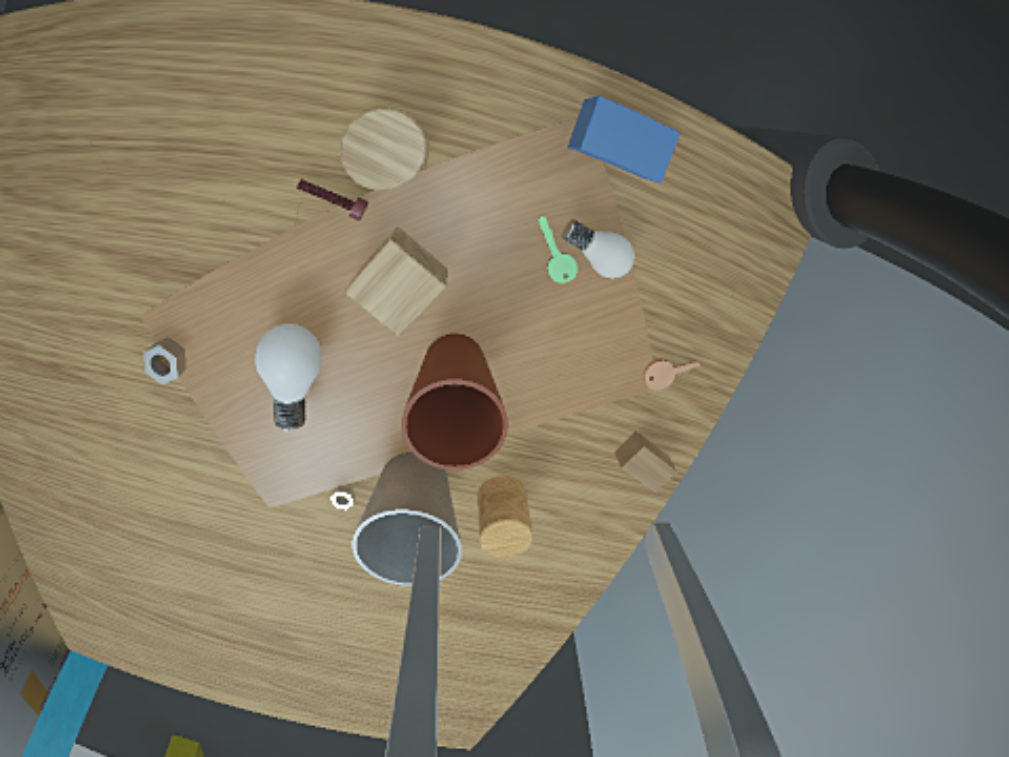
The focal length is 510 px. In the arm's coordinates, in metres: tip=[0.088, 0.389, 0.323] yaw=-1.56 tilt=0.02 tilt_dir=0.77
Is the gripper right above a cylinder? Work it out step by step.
Cylinder: at (383, 150)
Spot straight below the gripper: (489, 272)
Offset right in the image ~ -0.066 m
Offset up in the image ~ 0.089 m
Image right, in the arm's axes = (cos(yaw), sin(yaw)) = (cos(-1.56), sin(-1.56)) = (0.011, -1.000)
Image up, in the arm's axes = (-sin(yaw), cos(yaw)) = (1.000, 0.011)
Move = offset right * image right + offset up * image up = -0.066 * (0.011, -1.000) + 0.089 * (1.000, 0.011) = (0.088, 0.067) m
New position = tip + move = (0.088, 0.389) + (0.088, 0.067) = (0.176, 0.456) m
Length of the move = sqrt(0.088**2 + 0.067**2) = 0.111 m
Lined up (within 0.02 m)? 0.111 >= 0.02, so no
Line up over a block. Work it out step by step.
Block: at (398, 282)
Spot straight below the gripper: (489, 272)
Offset right in the image ~ -0.060 m
Offset up in the image ~ 0.006 m
Image right, in the arm's axes = (cos(yaw), sin(yaw)) = (cos(-1.56), sin(-1.56)) = (0.011, -1.000)
Image up, in the arm's axes = (-sin(yaw), cos(yaw)) = (1.000, 0.011)
Move = offset right * image right + offset up * image up = -0.060 * (0.011, -1.000) + 0.006 * (1.000, 0.011) = (0.005, 0.060) m
New position = tip + move = (0.088, 0.389) + (0.005, 0.060) = (0.093, 0.449) m
Length of the move = sqrt(0.005**2 + 0.060**2) = 0.060 m
Lined up already (within 0.02 m)? 0.060 >= 0.02, so no
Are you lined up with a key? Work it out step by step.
Key: at (558, 259)
Spot straight below the gripper: (489, 272)
Offset right in the image ~ 0.048 m
Offset up in the image ~ 0.011 m
Image right, in the arm's axes = (cos(yaw), sin(yaw)) = (cos(-1.56), sin(-1.56)) = (0.011, -1.000)
Image up, in the arm's axes = (-sin(yaw), cos(yaw)) = (1.000, 0.011)
Move = offset right * image right + offset up * image up = 0.048 * (0.011, -1.000) + 0.011 * (1.000, 0.011) = (0.012, -0.048) m
New position = tip + move = (0.088, 0.389) + (0.012, -0.048) = (0.100, 0.341) m
Length of the move = sqrt(0.012**2 + (-0.048)**2) = 0.049 m
Lined up (within 0.02 m)? 0.049 >= 0.02, so no
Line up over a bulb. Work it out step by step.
Bulb: at (602, 249)
Spot straight below the gripper: (489, 272)
Offset right in the image ~ 0.072 m
Offset up in the image ~ 0.026 m
Image right, in the arm's axes = (cos(yaw), sin(yaw)) = (cos(-1.56), sin(-1.56)) = (0.011, -1.000)
Image up, in the arm's axes = (-sin(yaw), cos(yaw)) = (1.000, 0.011)
Move = offset right * image right + offset up * image up = 0.072 * (0.011, -1.000) + 0.026 * (1.000, 0.011) = (0.027, -0.072) m
New position = tip + move = (0.088, 0.389) + (0.027, -0.072) = (0.115, 0.317) m
Length of the move = sqrt(0.027**2 + (-0.072)**2) = 0.077 m
Lined up already (within 0.02 m)? 0.077 >= 0.02, so no
